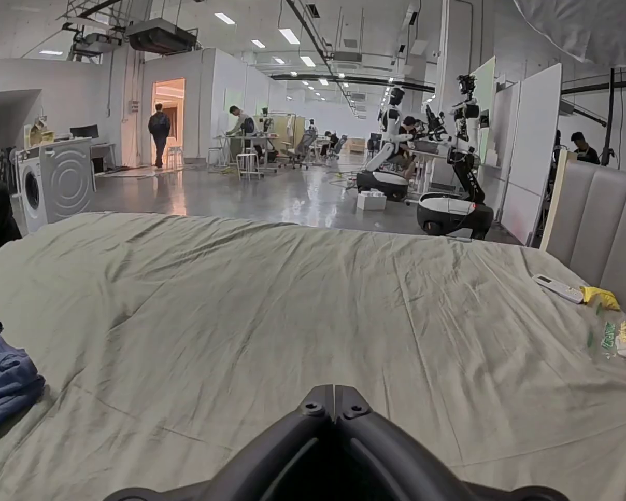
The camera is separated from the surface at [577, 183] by 67.2 centimeters.
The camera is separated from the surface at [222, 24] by 572.5 centimeters.
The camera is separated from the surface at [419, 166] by 435.9 centimeters.
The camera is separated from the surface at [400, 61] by 606.6 centimeters.
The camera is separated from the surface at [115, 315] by 43.0 centimeters.
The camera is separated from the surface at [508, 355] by 37.9 centimeters.
